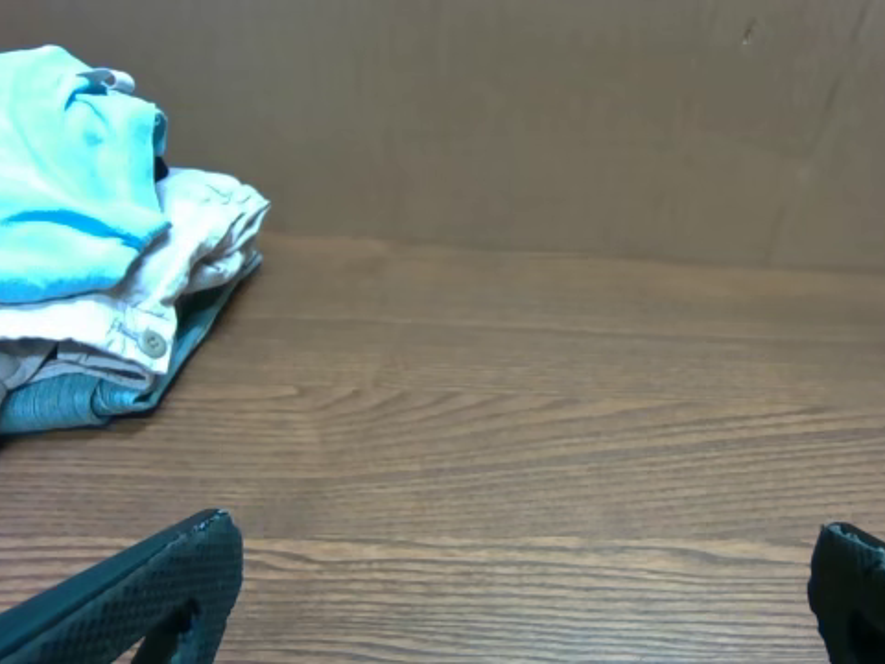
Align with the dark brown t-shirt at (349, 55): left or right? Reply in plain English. There isn't a dark brown t-shirt in this view.
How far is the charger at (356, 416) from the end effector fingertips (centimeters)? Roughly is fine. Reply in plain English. No charger in view, so I can't say.
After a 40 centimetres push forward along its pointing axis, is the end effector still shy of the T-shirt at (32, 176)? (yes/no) No.
